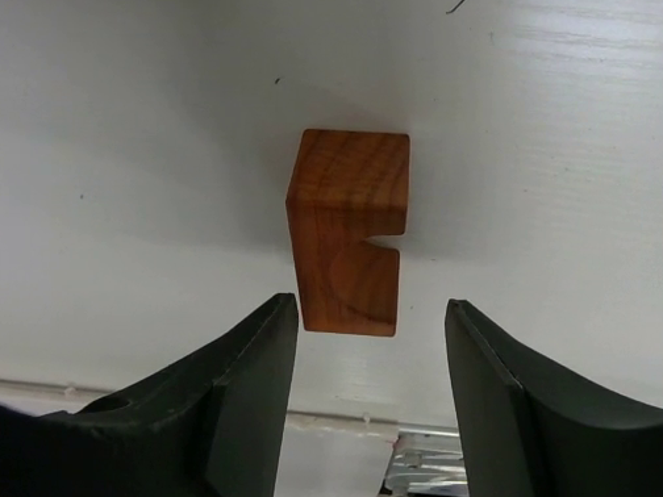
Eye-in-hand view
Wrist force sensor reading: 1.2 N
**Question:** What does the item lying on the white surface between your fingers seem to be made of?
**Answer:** It seems to be made of wood, as it has a visible grain.

**Question:** Estimate depth: the spot at pixel (466, 414). Measure in millimetres.
**Answer:** Approximately 112 mm

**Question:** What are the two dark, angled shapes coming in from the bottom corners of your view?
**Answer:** They are the black fingers of my gripper.

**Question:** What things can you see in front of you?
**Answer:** I can see a notched brown block on a white surface, my two black gripper fingers, and something shiny at the bottom edge.

**Question:** how about the notched block @ (347, 234), is it farther than 170 mm from the camera
Yes or no?
**Answer:** No

**Question:** how much deeper in the frame is the spot at pixel (55, 250) than the spot at pixel (655, 96)
Measure in millimetres.
**Answer:** Approximately 80 mm

**Question:** From the camera, how far is the spot at pixel (211, 433) (millimetres)?
**Answer:** Approximately 74 mm

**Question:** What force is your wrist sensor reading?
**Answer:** 1.2 N

